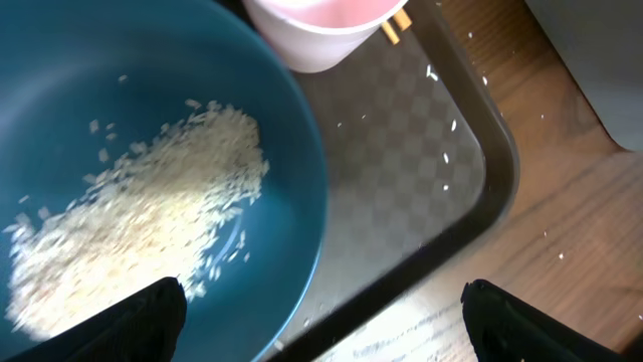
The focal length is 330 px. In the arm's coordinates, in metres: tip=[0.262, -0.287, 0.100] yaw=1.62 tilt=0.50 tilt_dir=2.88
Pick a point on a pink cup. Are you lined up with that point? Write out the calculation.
Pink cup: pixel (313, 30)
Where the gripper would land: (300, 254)
Offset right in the picture ≈ -0.001 m
Offset up in the picture ≈ 0.087 m
Picture right, in the arm's axes = (cos(yaw), sin(yaw)) = (cos(1.62), sin(1.62)) = (-0.049, 0.999)
Picture up, in the arm's axes = (-sin(yaw), cos(yaw)) = (-0.999, -0.049)
Move = offset right · picture right + offset up · picture up = -0.001 · (-0.049, 0.999) + 0.087 · (-0.999, -0.049) = (-0.087, -0.005) m
New position = tip + move = (0.262, -0.287) + (-0.087, -0.005) = (0.175, -0.292) m
Distance to move = √((-0.087)² + (-0.005)²) = 0.087 m
Lined up (within 0.02 m)? 0.087 ≥ 0.02, so no
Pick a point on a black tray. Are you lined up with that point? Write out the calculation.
Black tray: pixel (418, 200)
Where the gripper would land: (300, 254)
Offset right in the picture ≈ 0.079 m
Offset up in the picture ≈ 0.024 m
Picture right, in the arm's axes = (cos(yaw), sin(yaw)) = (cos(1.62), sin(1.62)) = (-0.049, 0.999)
Picture up, in the arm's axes = (-sin(yaw), cos(yaw)) = (-0.999, -0.049)
Move = offset right · picture right + offset up · picture up = 0.079 · (-0.049, 0.999) + 0.024 · (-0.999, -0.049) = (-0.028, 0.078) m
New position = tip + move = (0.262, -0.287) + (-0.028, 0.078) = (0.234, -0.209) m
Distance to move = √((-0.028)² + 0.078²) = 0.083 m
Lined up (within 0.02 m)? 0.083 ≥ 0.02, so no
